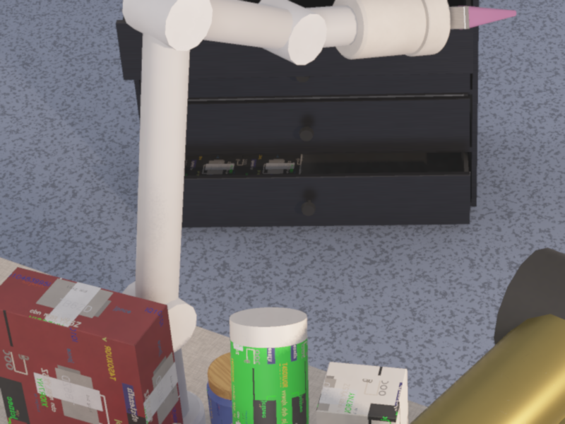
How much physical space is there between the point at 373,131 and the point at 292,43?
143.1 centimetres

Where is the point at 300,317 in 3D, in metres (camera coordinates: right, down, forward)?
(0.013, 0.076, 1.135)

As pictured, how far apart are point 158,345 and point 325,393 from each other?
0.16 m

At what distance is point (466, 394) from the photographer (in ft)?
3.38

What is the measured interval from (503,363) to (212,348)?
69.8cm

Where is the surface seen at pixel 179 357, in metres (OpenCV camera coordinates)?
(-0.099, 0.140, 1.533)

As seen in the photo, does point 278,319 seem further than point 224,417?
No

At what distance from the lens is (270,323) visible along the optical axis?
3.678ft

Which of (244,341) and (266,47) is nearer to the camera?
(244,341)

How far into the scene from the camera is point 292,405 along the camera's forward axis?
112.7cm

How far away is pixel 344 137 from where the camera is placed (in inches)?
117.11

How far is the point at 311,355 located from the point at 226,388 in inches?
50.75

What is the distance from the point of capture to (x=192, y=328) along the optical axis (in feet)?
4.96

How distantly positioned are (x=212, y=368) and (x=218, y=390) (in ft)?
0.09

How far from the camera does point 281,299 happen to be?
287.0 cm

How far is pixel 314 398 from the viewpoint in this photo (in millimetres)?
1634

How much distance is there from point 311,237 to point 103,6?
1.08 metres

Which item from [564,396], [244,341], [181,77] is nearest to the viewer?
[564,396]

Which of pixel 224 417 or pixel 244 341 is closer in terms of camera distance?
pixel 244 341

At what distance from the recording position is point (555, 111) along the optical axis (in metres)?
3.32

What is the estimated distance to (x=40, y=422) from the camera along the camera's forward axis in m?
1.49

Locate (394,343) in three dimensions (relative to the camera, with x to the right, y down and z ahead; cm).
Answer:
(19.4, 22.9, 275.3)

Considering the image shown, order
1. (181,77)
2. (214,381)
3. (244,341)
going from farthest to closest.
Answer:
(214,381), (181,77), (244,341)
